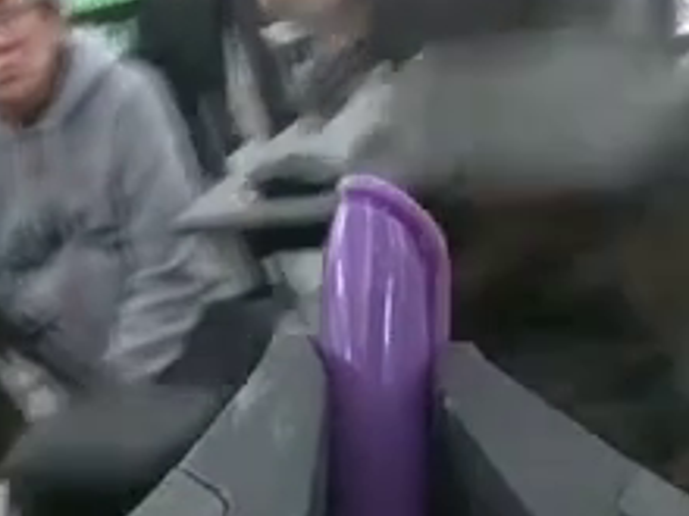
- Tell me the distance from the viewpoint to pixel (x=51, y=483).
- About 0.198 meters.
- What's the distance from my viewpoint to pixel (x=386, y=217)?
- About 0.100 meters.
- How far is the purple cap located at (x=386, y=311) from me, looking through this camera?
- About 0.097 meters.
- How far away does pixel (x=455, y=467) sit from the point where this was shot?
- About 0.088 meters.
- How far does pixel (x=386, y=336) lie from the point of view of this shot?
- About 0.097 meters.
